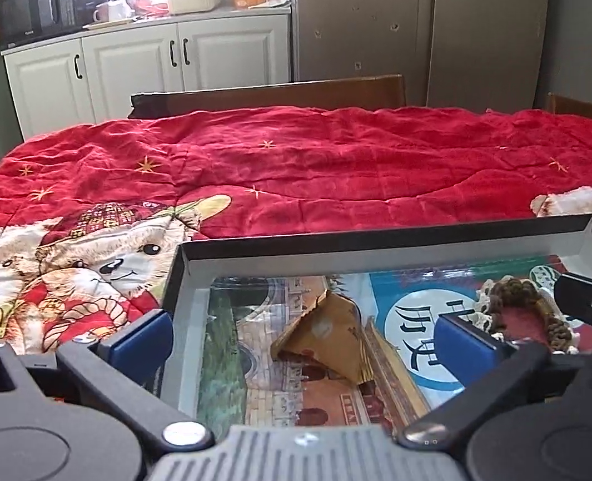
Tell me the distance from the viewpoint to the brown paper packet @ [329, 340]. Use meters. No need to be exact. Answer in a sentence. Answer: The scene depth at the brown paper packet @ [329, 340] is 0.20 meters.
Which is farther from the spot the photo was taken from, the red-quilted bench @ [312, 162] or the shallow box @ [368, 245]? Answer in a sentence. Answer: Between the red-quilted bench @ [312, 162] and the shallow box @ [368, 245], the more distant from the lens is the red-quilted bench.
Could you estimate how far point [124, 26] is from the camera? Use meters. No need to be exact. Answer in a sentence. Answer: The camera is separated from point [124, 26] by 1.43 meters.
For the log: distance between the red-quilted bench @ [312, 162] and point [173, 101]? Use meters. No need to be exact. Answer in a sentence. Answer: As the crow flies, the red-quilted bench @ [312, 162] to point [173, 101] is 0.35 meters.
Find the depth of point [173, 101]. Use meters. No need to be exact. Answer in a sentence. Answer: The scene depth at point [173, 101] is 0.64 meters.
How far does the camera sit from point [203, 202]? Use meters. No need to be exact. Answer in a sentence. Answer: The estimated depth of point [203, 202] from the camera is 0.36 meters.
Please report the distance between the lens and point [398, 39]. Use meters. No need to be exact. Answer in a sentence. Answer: The z-distance from the camera to point [398, 39] is 1.20 meters.
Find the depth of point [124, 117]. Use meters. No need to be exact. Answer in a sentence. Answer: Relative to the camera, point [124, 117] sits at a depth of 1.65 meters.
